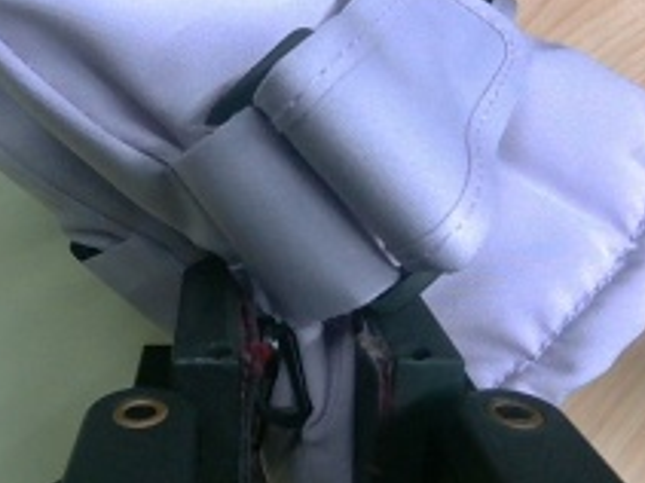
Prompt: Where along the depth axis is pixel (359, 316), counting from the camera, in meters? Round it.
Response: Estimated at 0.09m.

Prompt: Where along the depth axis is the fabric at (307, 426), counting from the camera, in meters? Round it.
Response: Estimated at 0.09m.

Prompt: Where along the depth axis is pixel (429, 453), counting from the camera, in meters? Round it.
Response: Estimated at 0.08m.

Prompt: Where along the depth axis is pixel (187, 273), counting from the camera, in meters? Round it.
Response: Estimated at 0.09m.

Prompt: Where along the depth axis is pixel (224, 346), counting from the camera, in meters? Round it.
Response: Estimated at 0.08m.

Prompt: Where along the depth axis is pixel (542, 429), counting from the camera, in meters? Round it.
Response: Estimated at 0.07m.

Prompt: How far is pixel (554, 221) from me, looking through this camera, in meters? Round it.
Response: Looks like 0.11m.

Prompt: what is distance of pixel (87, 19) to the camera
(Unit: meters) Round it.
Response: About 0.08m from the camera.

